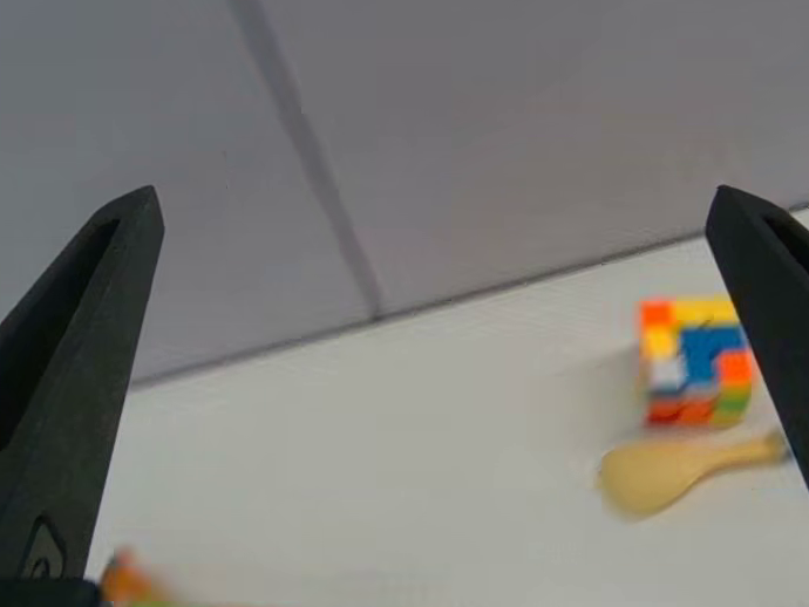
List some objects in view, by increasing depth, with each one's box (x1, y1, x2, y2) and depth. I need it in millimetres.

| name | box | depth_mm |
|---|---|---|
| rubik's cube | [640, 299, 757, 427] | 420 |
| wooden spoon | [599, 430, 789, 516] | 443 |

